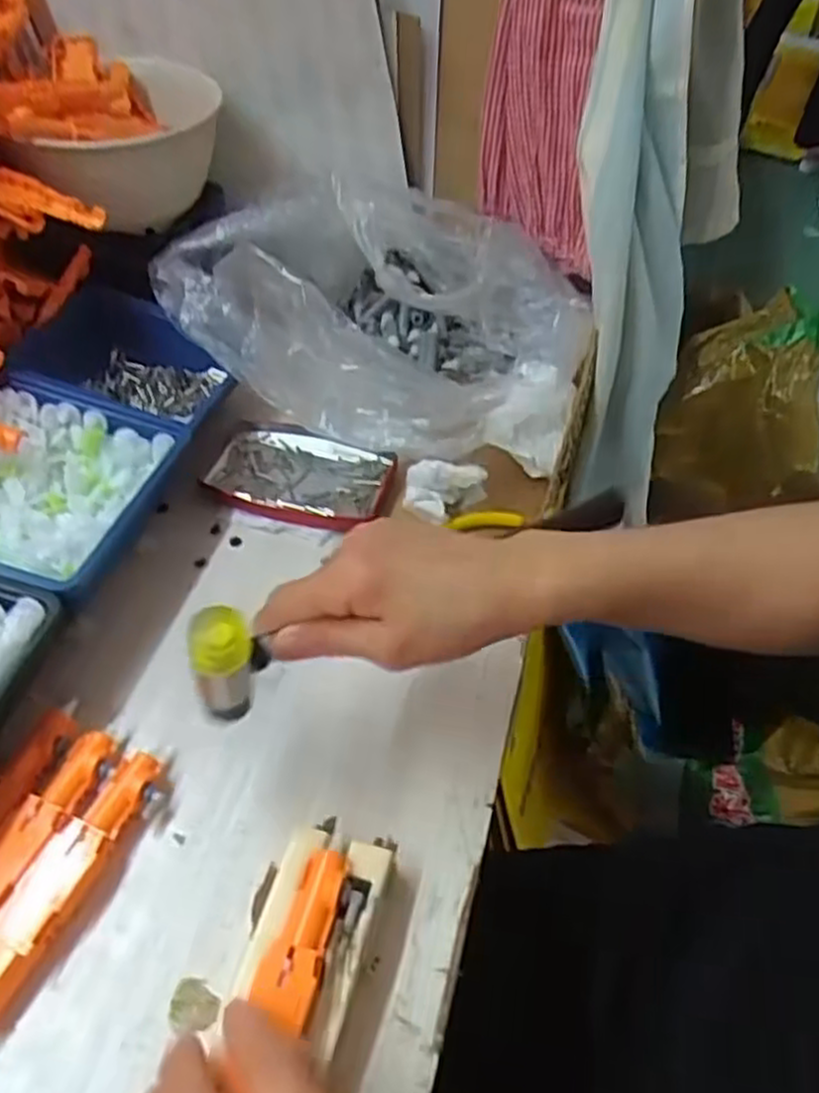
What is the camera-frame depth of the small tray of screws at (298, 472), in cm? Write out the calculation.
Opposite edges: (219, 456), (382, 503)
Real size parallel to the image plane ≈ 11.5 cm
Size in the image = √((382 − 219)² + (503 − 456)²) = 170 px
Focal length ≈ 770 px
Distance = focal length × real size ÷ size in the image = 770 × 11.5 ÷ 170 = 52.1 cm
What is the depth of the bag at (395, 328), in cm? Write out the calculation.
Opposite edges: (149, 265), (572, 390)
Real size parallel to the image plane ≈ 31.7 cm
Size in the image = √((572 − 149)² + (390 − 265)²) = 441 px
Distance = focal length × real size ÷ size in the image = 770 × 31.7 ÷ 441 = 55.3 cm
